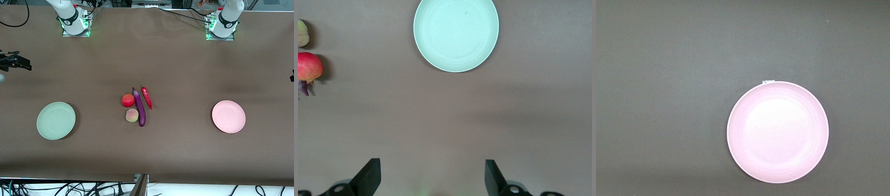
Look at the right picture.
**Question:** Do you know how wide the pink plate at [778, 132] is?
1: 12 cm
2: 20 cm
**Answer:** 2

